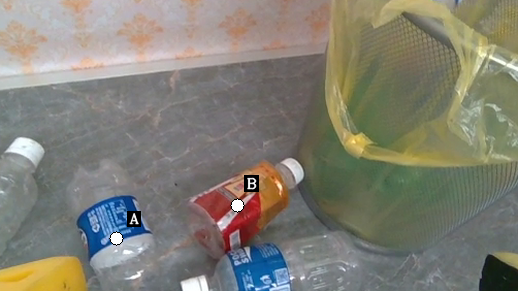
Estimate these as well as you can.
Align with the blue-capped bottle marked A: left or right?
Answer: left
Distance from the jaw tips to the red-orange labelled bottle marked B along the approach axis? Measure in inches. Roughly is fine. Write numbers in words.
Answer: nine inches
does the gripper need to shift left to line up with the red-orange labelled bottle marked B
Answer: yep
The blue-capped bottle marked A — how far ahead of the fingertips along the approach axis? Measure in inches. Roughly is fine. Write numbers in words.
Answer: eight inches
